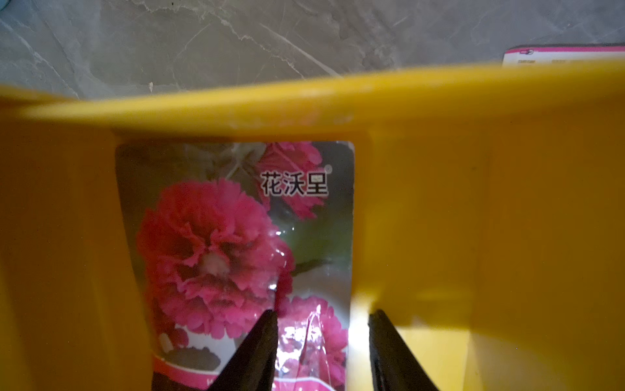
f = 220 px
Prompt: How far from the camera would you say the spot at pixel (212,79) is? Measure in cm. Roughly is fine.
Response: around 26 centimetres

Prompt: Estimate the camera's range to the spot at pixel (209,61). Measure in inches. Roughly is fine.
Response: around 10 inches

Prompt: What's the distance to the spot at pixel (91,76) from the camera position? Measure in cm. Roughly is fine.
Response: around 30 centimetres

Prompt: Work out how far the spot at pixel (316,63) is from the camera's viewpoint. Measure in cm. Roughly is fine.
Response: around 23 centimetres

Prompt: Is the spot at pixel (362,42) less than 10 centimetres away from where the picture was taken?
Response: no

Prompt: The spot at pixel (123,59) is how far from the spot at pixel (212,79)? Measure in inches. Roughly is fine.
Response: around 5 inches

